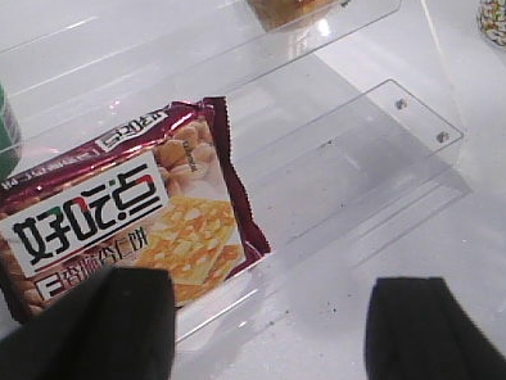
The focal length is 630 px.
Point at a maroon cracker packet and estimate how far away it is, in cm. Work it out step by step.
Position in the image: (152, 197)
Opposite edges: (0, 286), (237, 174)
Size in pixels = √((237 - 0)² + (286 - 174)²) = 262 px
Physical size ≈ 13.5 cm
Depth = focal length · physical size / size in pixels = 630 · 13.5 / 262 = 32.5 cm
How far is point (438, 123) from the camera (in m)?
0.507
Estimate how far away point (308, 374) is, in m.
0.372
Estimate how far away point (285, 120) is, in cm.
51.1
